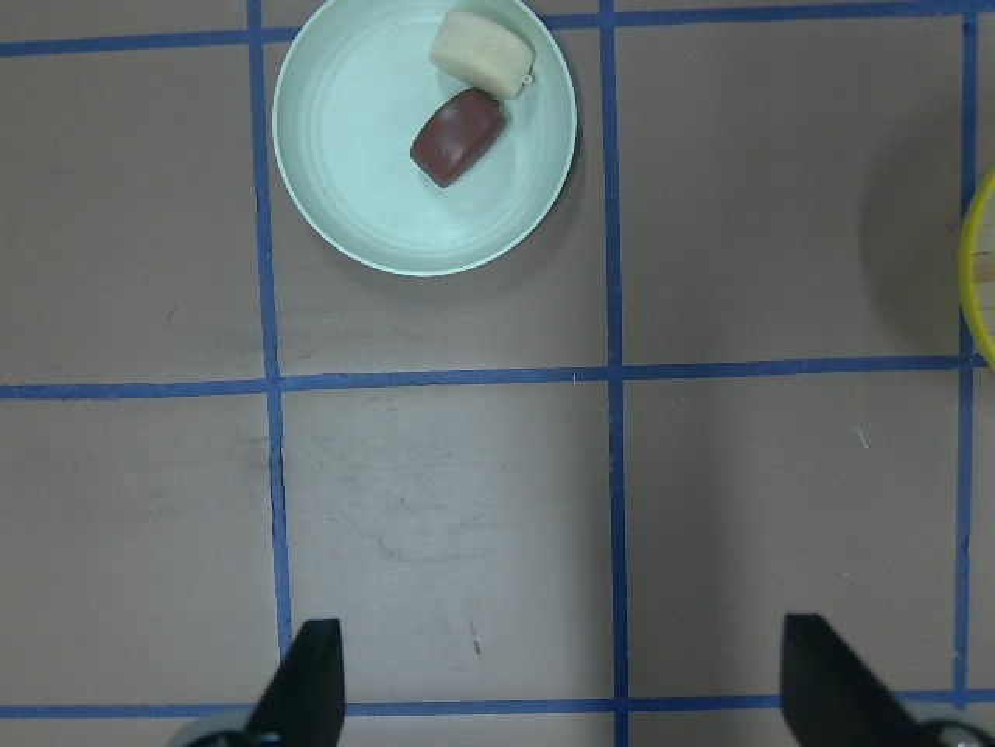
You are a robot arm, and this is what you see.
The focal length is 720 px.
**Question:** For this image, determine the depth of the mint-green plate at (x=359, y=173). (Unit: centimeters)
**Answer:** Roughly 49.6 cm

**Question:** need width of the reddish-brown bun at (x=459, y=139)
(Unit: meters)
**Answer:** Roughly 0.039 m

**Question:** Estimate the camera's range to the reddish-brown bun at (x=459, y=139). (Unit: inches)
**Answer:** Roughly 18.0 in

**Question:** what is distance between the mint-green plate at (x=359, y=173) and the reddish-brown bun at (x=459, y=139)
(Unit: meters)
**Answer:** Roughly 0.081 m

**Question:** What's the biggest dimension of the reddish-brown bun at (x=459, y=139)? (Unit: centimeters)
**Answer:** Roughly 6.4 cm

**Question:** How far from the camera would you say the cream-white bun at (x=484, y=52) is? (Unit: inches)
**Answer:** Roughly 18.3 in

